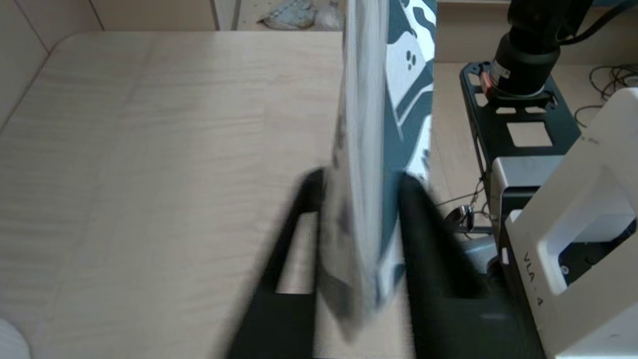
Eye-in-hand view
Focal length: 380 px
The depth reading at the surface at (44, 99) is 36.3 centimeters.
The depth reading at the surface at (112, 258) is 26.5 centimeters.
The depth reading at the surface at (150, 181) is 30.8 centimeters.
